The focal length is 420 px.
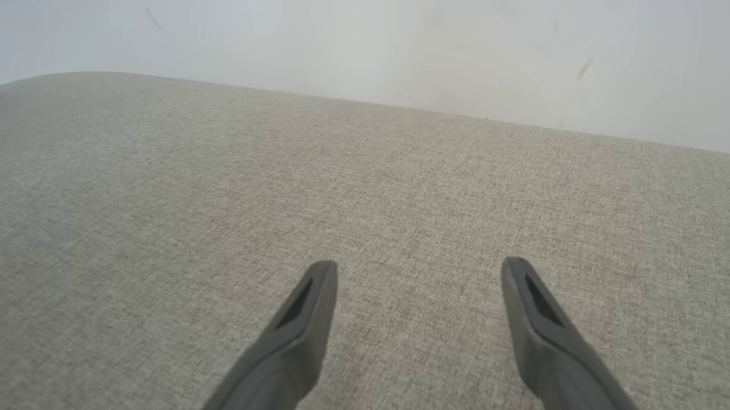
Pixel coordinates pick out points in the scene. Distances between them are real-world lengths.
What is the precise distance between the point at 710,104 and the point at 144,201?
1.424 ft

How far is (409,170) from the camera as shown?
21.0 cm

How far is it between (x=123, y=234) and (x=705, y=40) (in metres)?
0.433

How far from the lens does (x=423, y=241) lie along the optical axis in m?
0.157

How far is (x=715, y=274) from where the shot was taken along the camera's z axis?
122mm

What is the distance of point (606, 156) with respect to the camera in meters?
0.215

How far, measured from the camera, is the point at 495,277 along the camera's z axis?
13.5 centimetres

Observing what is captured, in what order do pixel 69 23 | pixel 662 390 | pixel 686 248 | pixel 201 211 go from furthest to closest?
1. pixel 69 23
2. pixel 201 211
3. pixel 686 248
4. pixel 662 390

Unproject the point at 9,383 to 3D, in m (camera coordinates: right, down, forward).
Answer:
(-0.104, 0.053, 0.128)

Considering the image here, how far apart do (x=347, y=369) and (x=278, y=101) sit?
10.33 inches

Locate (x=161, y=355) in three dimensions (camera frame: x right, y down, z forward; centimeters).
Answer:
(-6.1, 4.5, 12.8)

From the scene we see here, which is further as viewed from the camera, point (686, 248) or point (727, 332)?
point (686, 248)

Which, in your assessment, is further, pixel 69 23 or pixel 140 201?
pixel 69 23

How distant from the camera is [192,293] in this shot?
0.149 meters

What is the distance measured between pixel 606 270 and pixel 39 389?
0.180m

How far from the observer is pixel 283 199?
0.639 feet

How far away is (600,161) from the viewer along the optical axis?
0.208 meters
